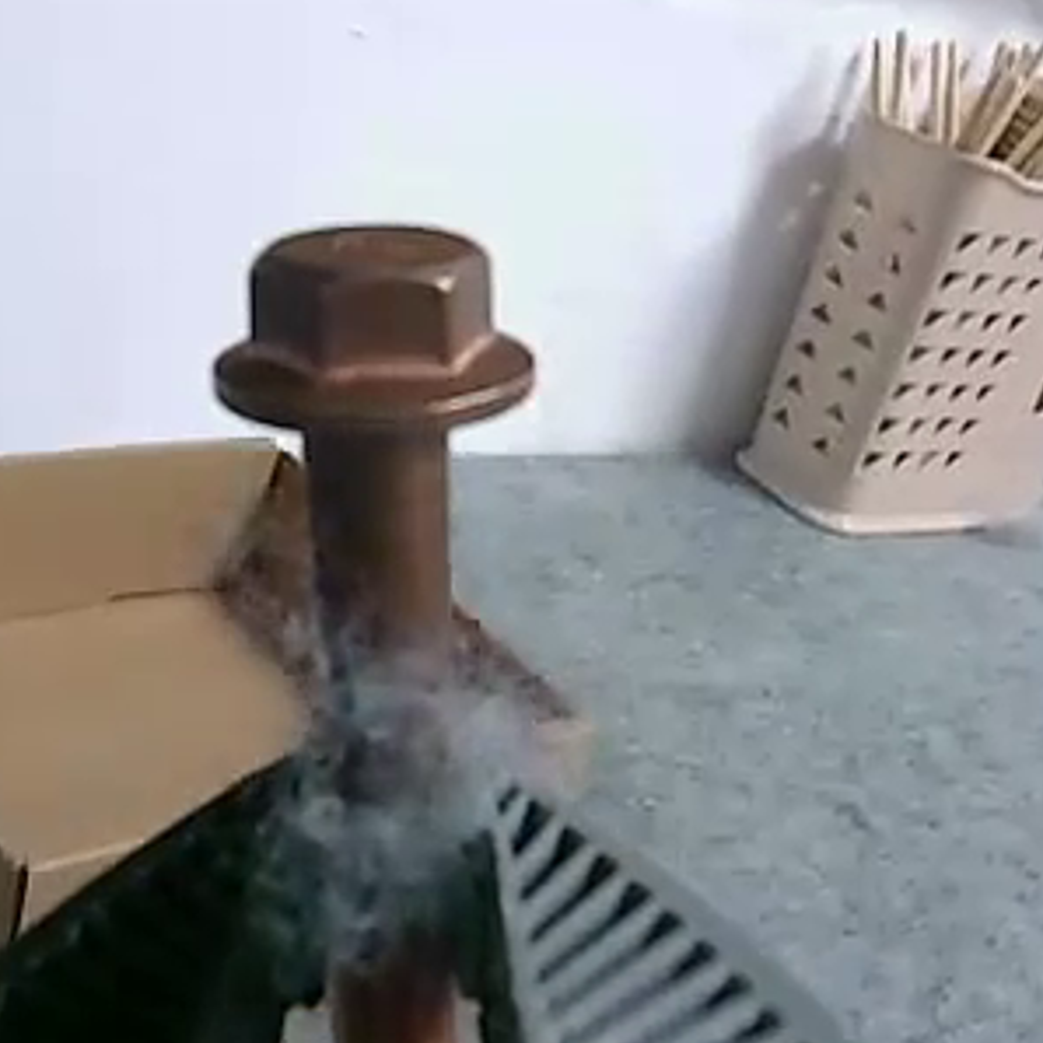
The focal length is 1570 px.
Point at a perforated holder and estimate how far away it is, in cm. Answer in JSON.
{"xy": [964, 302], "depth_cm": 65.8}
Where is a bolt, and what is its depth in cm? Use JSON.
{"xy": [369, 351], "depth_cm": 11.1}
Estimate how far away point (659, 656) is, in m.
0.538
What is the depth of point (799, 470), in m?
0.700
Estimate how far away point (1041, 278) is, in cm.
67.5
